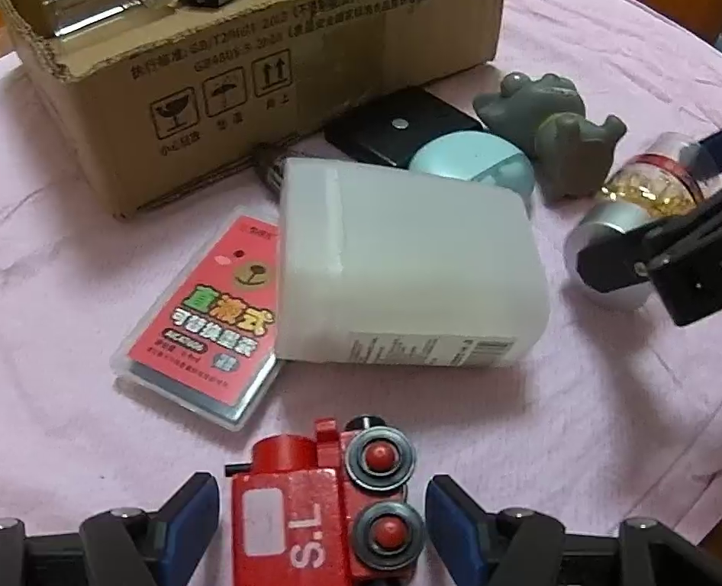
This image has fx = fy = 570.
what depth is the red toy train at (320, 521) at
Give it in mm. Around 129 millimetres
What's the camera depth reading for the red card case at (202, 318)? Give it in mm. Around 193 millimetres
the depth at the spot at pixel (438, 437)? Give it in mm. Around 178 millimetres
